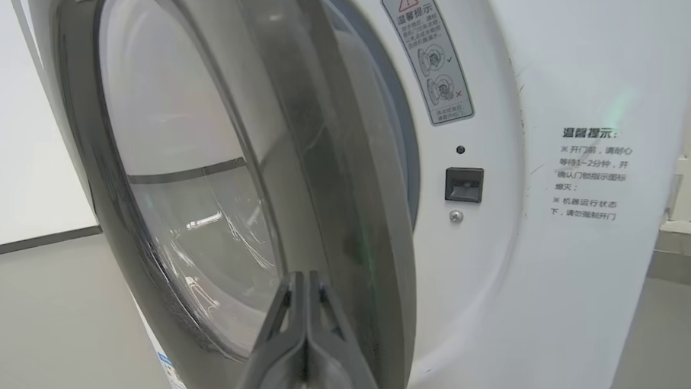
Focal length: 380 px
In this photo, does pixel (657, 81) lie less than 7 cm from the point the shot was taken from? no
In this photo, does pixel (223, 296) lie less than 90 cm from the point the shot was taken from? yes
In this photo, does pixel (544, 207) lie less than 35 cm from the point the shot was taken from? yes
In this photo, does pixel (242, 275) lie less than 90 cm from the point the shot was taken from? yes
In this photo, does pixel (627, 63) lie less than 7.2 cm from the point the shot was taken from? no
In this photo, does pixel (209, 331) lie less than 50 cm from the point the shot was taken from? yes
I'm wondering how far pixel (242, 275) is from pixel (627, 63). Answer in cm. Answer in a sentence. I get 33.2 cm.
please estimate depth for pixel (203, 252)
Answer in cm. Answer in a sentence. I'd estimate 39.4 cm.
